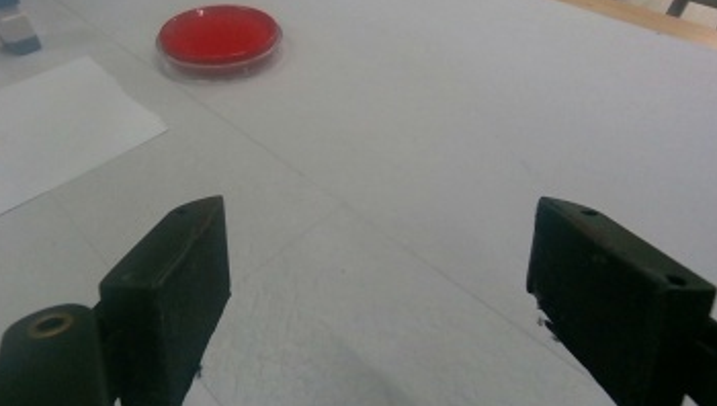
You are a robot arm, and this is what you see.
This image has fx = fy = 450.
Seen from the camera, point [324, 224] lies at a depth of 7.7 inches.
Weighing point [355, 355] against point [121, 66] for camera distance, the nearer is point [355, 355].
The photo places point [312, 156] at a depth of 8.8 inches.
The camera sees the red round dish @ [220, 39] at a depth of 10.9 inches.
